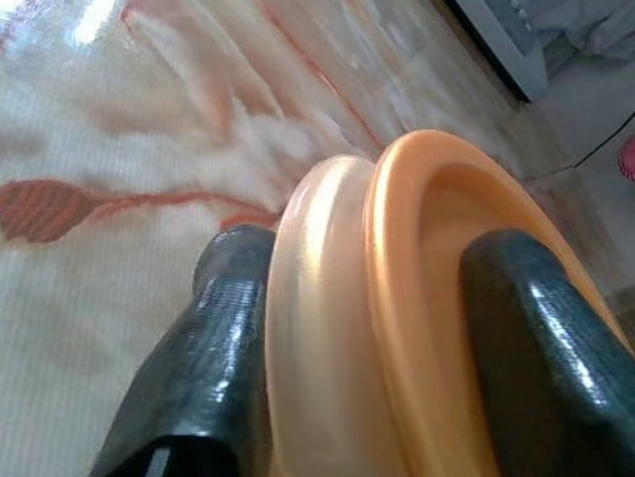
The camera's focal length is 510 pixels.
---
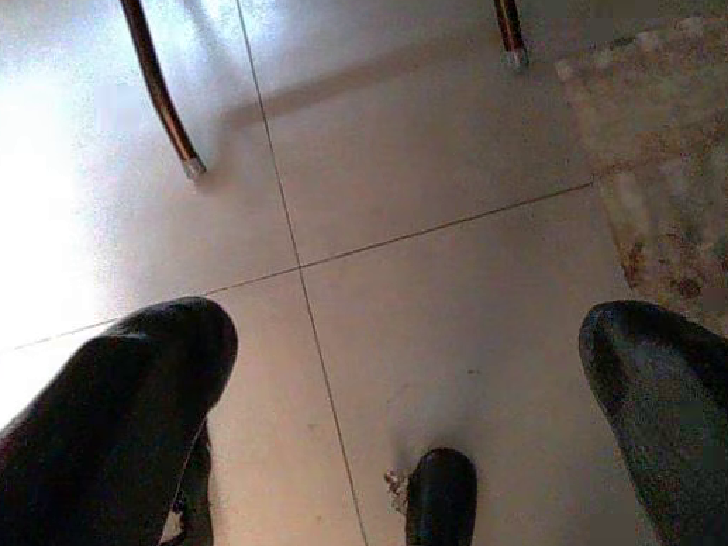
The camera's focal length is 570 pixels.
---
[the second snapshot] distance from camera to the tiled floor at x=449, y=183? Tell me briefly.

Close to 67.3 centimeters.

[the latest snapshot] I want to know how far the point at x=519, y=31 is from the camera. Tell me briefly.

The point at x=519, y=31 sits about 66.5 centimeters away.

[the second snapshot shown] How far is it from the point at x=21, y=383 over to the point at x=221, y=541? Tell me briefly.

They're about 32.0 centimeters apart.

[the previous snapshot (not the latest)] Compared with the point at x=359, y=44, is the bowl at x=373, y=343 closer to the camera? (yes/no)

Yes.

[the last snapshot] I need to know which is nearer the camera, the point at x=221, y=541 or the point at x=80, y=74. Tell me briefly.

The point at x=221, y=541, by the look of it.

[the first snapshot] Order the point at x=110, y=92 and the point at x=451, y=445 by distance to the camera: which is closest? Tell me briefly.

Should be the point at x=451, y=445.

